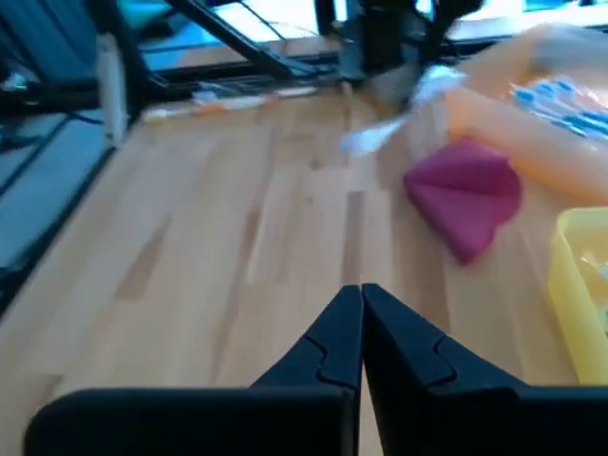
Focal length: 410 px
To tow the magenta cloth at pixel <464, 184> toward the nearer side edge of the picture, do you pull it right?
Answer: Yes.
To move the magenta cloth at pixel <464, 184> closer to the middle of the picture, which way would it have to go, left or right?
Answer: Left.
